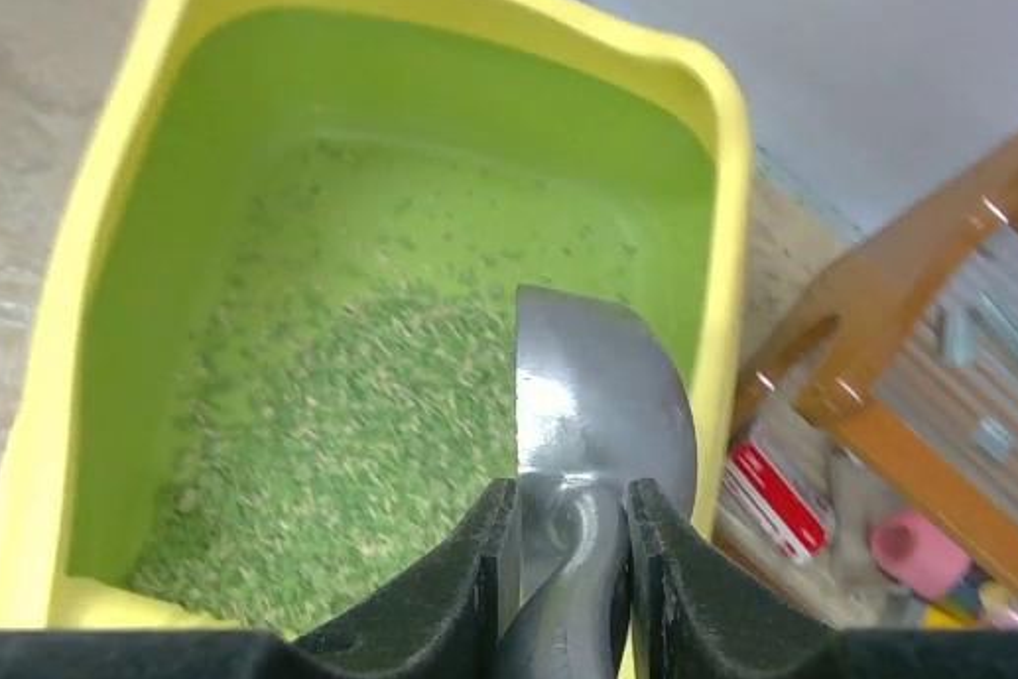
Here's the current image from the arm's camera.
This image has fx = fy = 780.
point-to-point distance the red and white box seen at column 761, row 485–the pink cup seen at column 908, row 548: 8.9 centimeters
